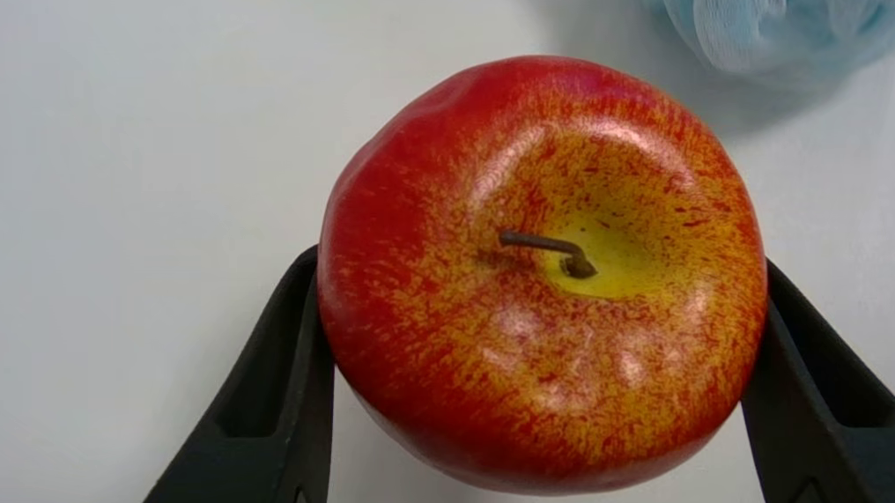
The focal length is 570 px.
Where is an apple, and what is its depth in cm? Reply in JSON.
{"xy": [543, 291], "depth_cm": 8.3}
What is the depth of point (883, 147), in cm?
23.3
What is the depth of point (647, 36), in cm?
23.2
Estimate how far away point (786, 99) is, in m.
0.233
